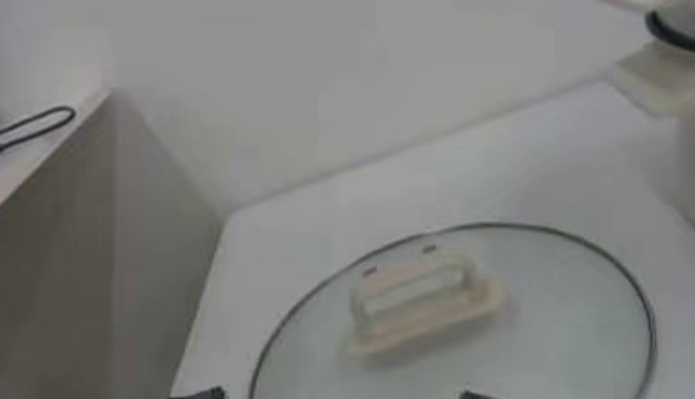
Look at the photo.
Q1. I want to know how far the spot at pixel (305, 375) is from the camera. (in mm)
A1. approx. 441 mm

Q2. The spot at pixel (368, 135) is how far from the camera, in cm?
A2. approx. 72 cm

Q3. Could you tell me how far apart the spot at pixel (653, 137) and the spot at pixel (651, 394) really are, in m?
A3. approx. 0.29 m

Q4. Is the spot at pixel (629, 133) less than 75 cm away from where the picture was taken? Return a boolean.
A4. true

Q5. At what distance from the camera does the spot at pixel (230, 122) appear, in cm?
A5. approx. 71 cm

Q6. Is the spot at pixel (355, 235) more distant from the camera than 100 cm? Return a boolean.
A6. false

